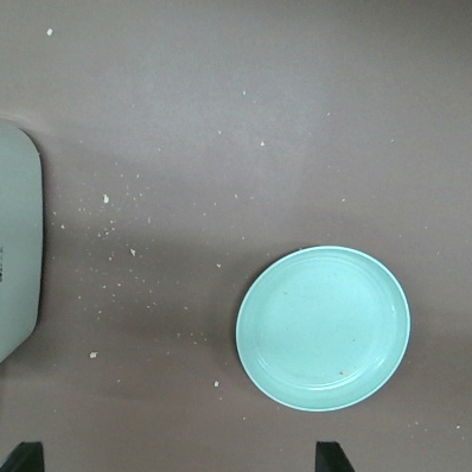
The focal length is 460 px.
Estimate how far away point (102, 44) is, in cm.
47.1
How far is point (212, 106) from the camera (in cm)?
48.7
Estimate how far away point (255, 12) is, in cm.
46.6
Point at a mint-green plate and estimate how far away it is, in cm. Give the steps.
Pixel: (323, 319)
Endpoints: (236, 329), (409, 329)
Span in the image = 409 - 236 = 173 px
Physical span ≈ 19.9 cm
Distance = focal length × physical span / span in the image = 460 × 19.9 / 173 = 52.9 cm
